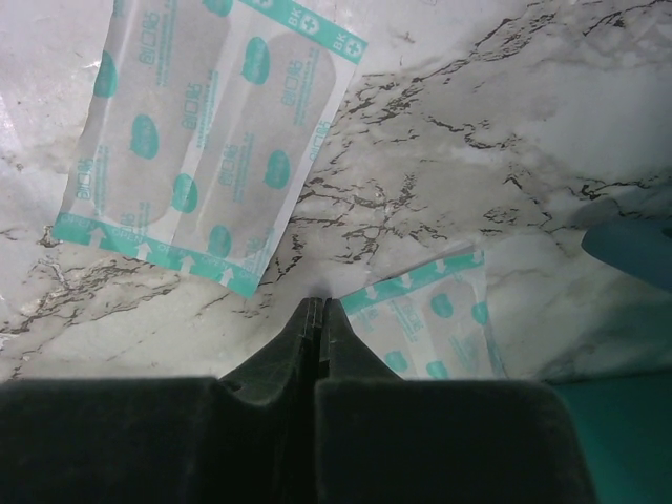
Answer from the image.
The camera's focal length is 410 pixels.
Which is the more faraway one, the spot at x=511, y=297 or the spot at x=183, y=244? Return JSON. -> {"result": "spot at x=511, y=297"}
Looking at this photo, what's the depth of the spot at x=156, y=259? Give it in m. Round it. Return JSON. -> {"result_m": 0.13}
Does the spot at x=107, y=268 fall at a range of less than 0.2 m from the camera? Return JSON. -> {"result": true}
